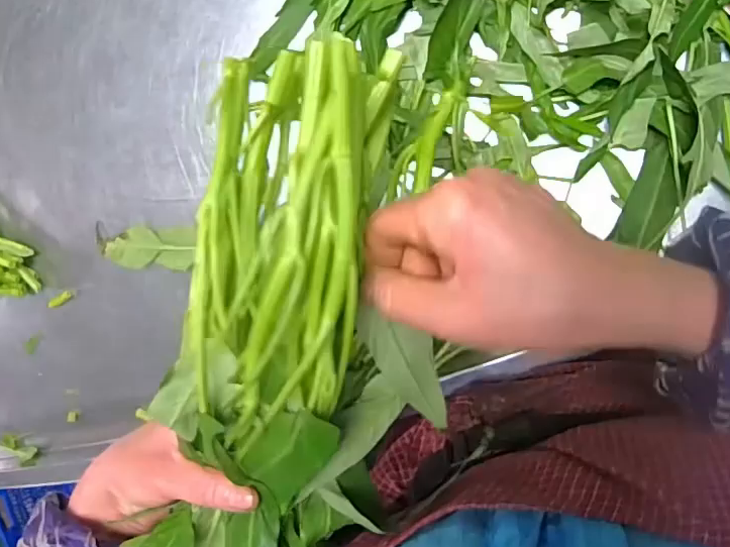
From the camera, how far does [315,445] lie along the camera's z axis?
25.9cm

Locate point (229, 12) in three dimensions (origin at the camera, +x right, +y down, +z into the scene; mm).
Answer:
(-105, -206, 455)

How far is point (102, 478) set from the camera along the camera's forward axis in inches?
12.09

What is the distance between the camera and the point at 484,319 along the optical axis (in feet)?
0.75

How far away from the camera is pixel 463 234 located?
22.9cm

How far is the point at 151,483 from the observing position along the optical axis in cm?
28.8

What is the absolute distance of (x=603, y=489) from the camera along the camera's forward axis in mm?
238

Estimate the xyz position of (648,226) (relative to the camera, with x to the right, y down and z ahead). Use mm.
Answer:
(205, -27, 416)

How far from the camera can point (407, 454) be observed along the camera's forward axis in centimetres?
39.9

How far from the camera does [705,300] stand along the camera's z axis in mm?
217

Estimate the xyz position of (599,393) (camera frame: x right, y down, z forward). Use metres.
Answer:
(0.144, 0.076, 0.360)

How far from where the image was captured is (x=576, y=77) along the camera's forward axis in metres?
0.40
